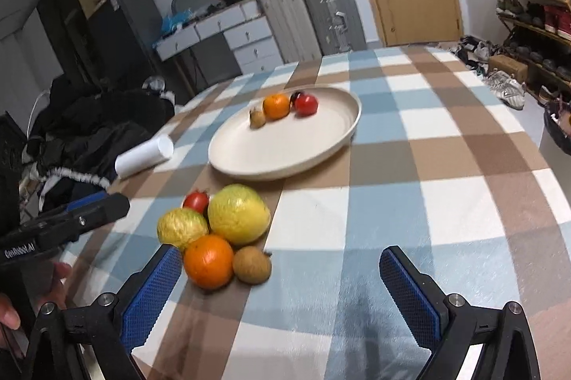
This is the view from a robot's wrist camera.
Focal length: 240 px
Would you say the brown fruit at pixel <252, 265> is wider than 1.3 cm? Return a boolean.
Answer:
True
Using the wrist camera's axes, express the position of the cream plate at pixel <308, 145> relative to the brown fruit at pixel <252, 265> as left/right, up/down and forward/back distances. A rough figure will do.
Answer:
5 cm to the right / 10 cm up / 13 cm forward.
